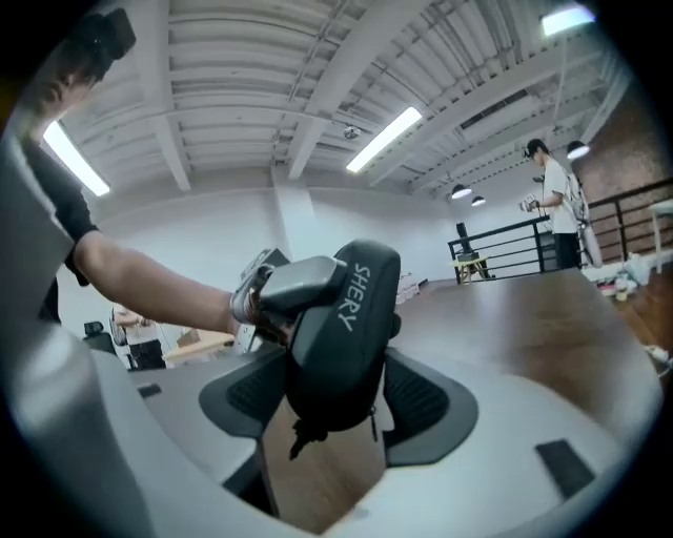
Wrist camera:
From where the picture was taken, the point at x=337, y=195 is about 298.6 centimetres away.
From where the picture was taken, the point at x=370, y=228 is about 323.9 centimetres away.
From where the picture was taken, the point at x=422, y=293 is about 326.5 centimetres away.
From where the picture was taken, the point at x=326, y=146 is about 221.0 centimetres away.
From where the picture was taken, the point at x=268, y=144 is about 191.6 centimetres away.
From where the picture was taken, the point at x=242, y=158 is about 198.9 centimetres away.
